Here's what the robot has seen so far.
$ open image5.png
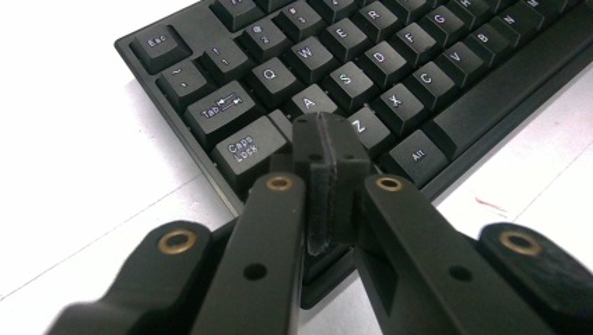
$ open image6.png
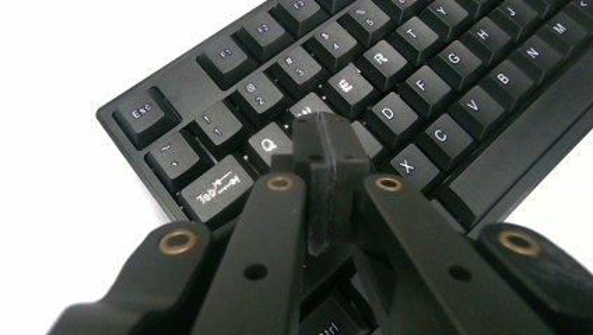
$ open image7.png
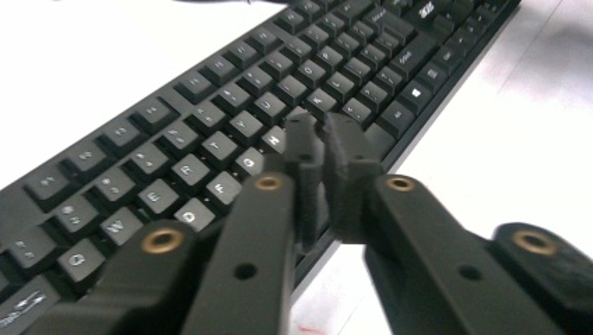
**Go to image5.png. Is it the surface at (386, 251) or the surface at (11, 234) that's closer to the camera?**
the surface at (386, 251)

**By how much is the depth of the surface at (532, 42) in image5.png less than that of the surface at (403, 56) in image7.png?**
6.7 centimetres

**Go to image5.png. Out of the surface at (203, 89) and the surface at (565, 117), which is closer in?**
the surface at (203, 89)

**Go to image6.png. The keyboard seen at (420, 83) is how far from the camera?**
11.6 centimetres

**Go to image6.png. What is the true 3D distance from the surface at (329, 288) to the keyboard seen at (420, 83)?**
8.2 centimetres

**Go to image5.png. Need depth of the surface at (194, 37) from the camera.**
12.6 centimetres

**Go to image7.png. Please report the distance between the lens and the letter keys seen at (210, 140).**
15.4 centimetres

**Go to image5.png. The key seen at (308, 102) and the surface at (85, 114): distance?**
9.5 centimetres

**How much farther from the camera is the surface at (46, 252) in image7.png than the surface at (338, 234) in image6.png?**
4.0 centimetres

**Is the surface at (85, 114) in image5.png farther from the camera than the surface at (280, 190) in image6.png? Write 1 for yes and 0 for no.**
1

